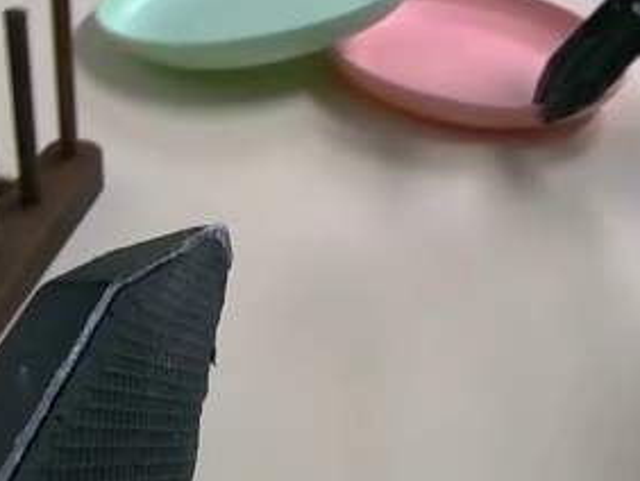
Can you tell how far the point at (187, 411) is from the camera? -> Approximately 9.1 cm
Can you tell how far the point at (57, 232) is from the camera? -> Approximately 33.2 cm
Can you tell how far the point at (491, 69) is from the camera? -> Approximately 51.3 cm
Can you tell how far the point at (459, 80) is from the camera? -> Approximately 49.8 cm
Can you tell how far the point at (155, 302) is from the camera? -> Approximately 8.4 cm
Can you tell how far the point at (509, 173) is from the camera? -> Approximately 43.4 cm
